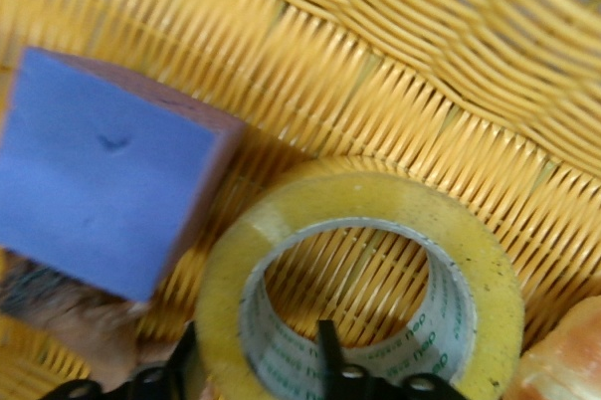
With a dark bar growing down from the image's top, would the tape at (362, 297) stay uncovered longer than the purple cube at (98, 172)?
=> yes
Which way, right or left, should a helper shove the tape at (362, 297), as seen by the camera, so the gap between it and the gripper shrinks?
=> left
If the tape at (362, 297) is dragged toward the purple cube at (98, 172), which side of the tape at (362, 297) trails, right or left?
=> right
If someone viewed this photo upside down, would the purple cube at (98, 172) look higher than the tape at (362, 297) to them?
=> no
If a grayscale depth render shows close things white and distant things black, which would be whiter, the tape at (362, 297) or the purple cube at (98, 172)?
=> the purple cube
